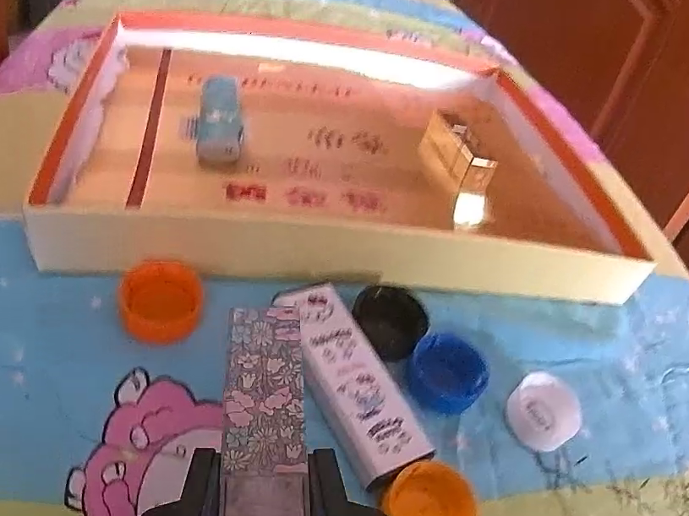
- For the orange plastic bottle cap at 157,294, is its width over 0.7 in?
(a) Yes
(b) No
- a
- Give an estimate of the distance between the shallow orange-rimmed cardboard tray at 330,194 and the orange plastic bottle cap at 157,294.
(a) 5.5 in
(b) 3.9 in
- b
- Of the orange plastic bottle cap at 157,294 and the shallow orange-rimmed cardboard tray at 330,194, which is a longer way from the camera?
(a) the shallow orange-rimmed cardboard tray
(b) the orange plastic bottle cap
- a
